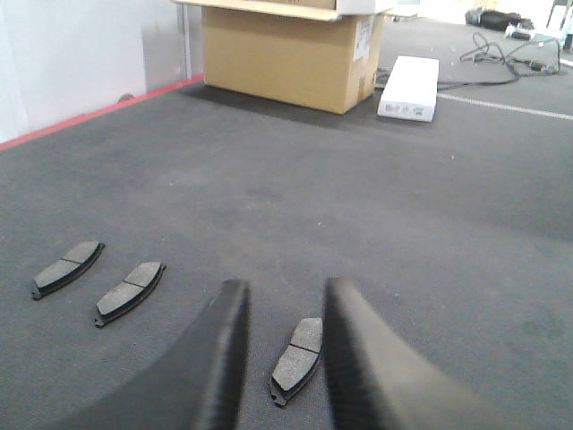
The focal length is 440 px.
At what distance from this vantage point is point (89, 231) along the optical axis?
64.8cm

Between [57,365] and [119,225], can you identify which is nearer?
[57,365]

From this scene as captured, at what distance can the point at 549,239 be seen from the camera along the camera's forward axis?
68.5cm

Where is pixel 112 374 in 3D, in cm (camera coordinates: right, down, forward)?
(-16.9, 17.1, 43.9)

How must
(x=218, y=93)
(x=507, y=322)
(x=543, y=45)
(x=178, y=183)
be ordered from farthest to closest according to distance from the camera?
1. (x=543, y=45)
2. (x=218, y=93)
3. (x=178, y=183)
4. (x=507, y=322)

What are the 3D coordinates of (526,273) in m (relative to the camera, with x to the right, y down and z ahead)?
(0.326, 0.099, 0.607)

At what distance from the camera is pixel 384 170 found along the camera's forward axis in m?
0.878

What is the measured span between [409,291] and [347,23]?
2.376ft

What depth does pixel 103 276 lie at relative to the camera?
564mm

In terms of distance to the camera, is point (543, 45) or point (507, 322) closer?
point (507, 322)

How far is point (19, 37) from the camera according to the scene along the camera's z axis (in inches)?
36.05

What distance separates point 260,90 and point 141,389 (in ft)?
4.008

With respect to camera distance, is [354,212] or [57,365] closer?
[57,365]

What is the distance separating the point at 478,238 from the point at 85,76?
0.948m

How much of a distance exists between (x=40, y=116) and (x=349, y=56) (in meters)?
0.728

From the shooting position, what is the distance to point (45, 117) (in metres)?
1.014

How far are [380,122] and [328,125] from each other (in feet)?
0.462

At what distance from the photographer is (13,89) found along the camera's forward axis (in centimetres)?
93.2

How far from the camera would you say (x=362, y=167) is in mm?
881

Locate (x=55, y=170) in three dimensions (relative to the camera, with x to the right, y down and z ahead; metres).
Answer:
(-0.416, -0.053, 0.810)

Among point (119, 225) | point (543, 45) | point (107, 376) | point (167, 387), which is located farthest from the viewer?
point (543, 45)

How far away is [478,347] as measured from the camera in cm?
48.8

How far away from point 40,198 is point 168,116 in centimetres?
43.9
